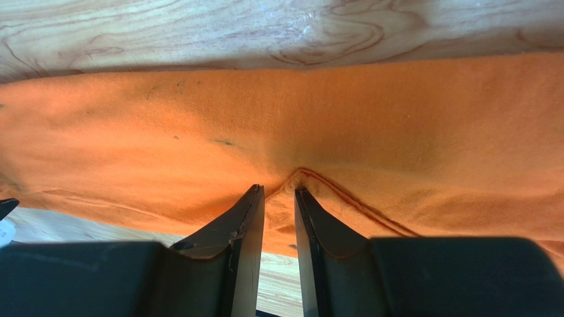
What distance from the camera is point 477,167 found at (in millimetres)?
107

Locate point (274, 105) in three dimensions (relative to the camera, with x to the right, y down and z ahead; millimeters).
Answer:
(-2, -23, 122)

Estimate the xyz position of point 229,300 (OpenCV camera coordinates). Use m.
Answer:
(-0.011, 0.031, 0.062)

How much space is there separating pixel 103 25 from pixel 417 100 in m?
0.146

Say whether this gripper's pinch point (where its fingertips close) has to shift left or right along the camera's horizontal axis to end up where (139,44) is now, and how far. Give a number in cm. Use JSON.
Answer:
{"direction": "left", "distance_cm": 6.8}

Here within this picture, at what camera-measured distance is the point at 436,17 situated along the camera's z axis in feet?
0.305

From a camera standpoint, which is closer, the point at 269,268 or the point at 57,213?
the point at 269,268

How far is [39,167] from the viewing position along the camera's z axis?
265mm

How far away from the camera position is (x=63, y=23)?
0.471 feet

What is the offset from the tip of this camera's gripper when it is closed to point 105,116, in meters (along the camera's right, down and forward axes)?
(-0.100, -0.041, 0.014)

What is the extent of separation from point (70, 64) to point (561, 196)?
0.817 feet

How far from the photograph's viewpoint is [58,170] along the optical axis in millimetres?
255

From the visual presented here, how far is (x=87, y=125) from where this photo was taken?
0.580ft

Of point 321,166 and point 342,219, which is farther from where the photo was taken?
point 342,219

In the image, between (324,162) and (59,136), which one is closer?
(324,162)

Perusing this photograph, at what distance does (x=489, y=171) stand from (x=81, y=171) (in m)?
0.283

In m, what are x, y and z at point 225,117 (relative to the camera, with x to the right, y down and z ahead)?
(-0.024, -0.019, 0.132)

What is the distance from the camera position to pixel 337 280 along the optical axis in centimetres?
5.1

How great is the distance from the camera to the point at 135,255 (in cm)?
3.3

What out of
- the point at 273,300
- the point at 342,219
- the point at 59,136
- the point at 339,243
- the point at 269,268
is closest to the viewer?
the point at 339,243

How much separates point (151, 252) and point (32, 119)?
23.7 cm

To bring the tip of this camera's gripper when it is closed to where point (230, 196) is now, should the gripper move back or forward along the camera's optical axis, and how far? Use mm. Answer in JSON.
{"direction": "forward", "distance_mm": 46}

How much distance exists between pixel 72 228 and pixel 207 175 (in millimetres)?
333

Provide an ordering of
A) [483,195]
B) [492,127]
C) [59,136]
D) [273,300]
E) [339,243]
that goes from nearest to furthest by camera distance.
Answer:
[339,243] → [492,127] → [483,195] → [59,136] → [273,300]

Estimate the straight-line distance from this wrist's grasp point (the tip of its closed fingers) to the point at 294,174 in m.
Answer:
0.013

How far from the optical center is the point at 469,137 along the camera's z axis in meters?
0.102
